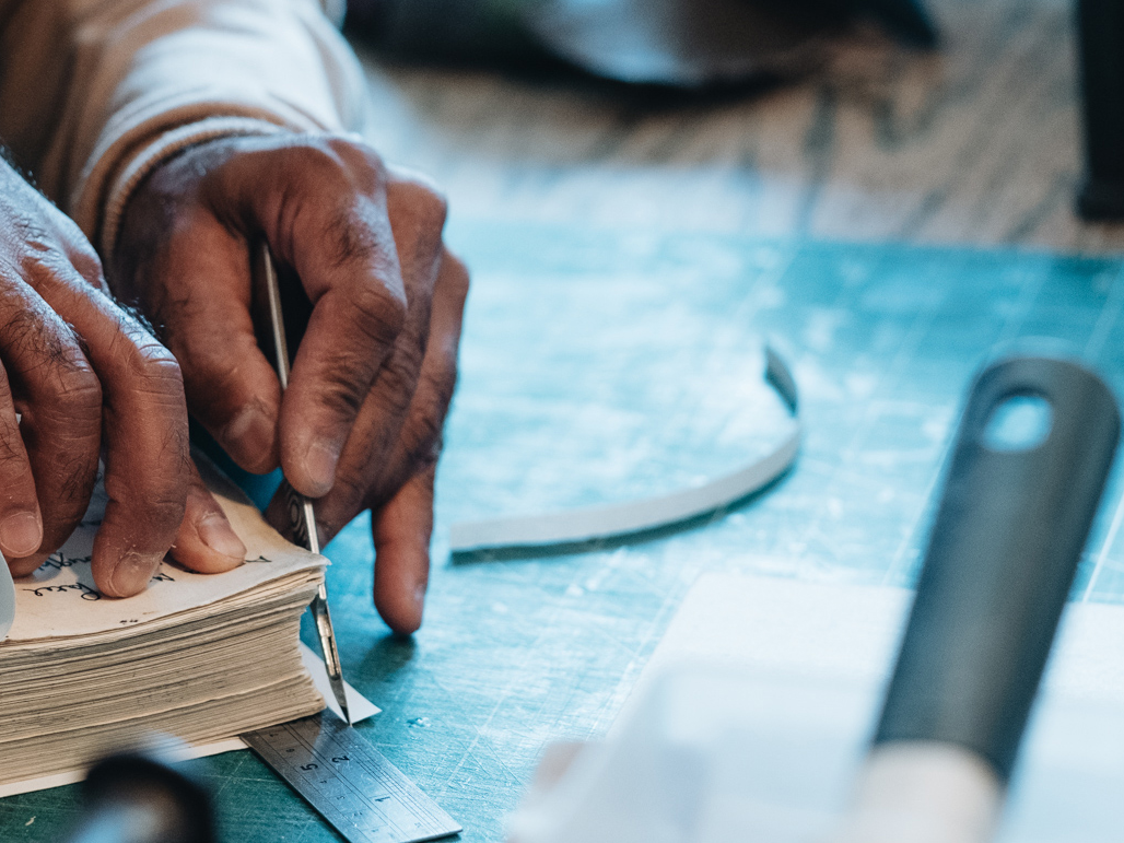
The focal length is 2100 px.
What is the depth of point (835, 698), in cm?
35.1
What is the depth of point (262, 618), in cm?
49.2
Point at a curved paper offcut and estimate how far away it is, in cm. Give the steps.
Position in the image: (643, 507)
Endpoints: (451, 550), (800, 434)
Span in the image = sqrt((800 - 451)^2 + (550 - 434)^2) = 368 px
Physical span: about 10.5 cm
Distance from the camera = focal length * physical span / span in the image = 2100 * 10.5 / 368 = 59.9 cm
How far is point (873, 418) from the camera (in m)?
0.67
